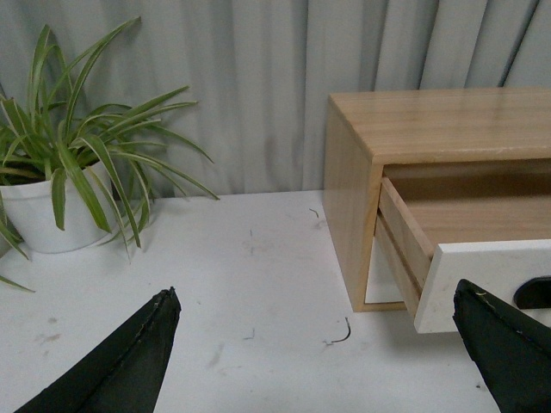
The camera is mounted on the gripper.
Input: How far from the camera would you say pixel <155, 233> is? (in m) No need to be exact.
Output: Somewhere near 0.59 m.
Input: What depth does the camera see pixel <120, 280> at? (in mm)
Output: That's 488 mm.
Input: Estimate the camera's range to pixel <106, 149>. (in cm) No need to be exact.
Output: I'd say 46 cm.
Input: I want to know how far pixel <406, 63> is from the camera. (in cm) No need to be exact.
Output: About 57 cm from the camera.
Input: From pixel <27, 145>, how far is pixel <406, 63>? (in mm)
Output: Somewhere around 600 mm.
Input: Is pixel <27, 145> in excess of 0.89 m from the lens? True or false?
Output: False
